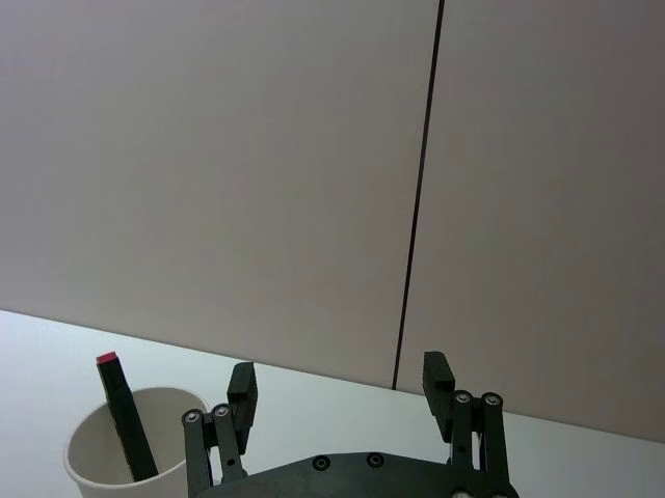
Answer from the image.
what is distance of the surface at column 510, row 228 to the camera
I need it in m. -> 0.456 metres
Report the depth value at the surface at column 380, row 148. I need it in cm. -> 45.4 centimetres
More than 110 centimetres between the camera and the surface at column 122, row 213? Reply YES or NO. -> NO
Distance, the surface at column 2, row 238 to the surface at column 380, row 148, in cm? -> 57.3 centimetres
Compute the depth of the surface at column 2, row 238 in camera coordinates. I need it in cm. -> 60.1 centimetres
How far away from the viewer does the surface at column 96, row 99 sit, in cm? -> 50.1 centimetres
